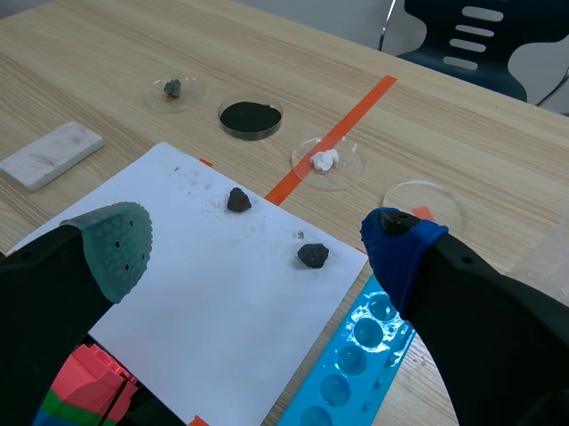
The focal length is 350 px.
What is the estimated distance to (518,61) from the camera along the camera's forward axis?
1106 mm

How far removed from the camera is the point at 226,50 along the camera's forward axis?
59.9 centimetres

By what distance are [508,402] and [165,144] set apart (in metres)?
0.452

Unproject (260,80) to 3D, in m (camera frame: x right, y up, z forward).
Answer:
(-0.047, 0.206, 0.547)

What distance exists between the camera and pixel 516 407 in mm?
67

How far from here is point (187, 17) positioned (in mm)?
667

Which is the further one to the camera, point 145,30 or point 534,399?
point 145,30

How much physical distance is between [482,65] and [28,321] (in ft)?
4.403

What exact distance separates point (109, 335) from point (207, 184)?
0.189 m

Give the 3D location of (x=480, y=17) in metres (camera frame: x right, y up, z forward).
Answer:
(0.561, 0.572, 1.010)

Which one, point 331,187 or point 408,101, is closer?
point 331,187

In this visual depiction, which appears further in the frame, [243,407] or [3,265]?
[243,407]

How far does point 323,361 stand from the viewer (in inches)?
8.90

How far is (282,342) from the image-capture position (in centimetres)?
30.5

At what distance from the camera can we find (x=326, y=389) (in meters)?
0.219

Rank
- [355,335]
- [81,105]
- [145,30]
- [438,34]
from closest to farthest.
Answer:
[355,335] < [81,105] < [145,30] < [438,34]

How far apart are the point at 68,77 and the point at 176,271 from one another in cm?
40.6

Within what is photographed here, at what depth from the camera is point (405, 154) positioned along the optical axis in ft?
1.486

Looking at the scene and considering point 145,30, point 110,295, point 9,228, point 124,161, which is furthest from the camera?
point 145,30

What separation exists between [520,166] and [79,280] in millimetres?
508

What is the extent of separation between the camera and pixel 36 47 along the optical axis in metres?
0.587

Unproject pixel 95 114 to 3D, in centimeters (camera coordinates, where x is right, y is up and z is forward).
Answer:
(-27.4, 13.7, 48.5)

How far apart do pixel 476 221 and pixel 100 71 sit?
587mm
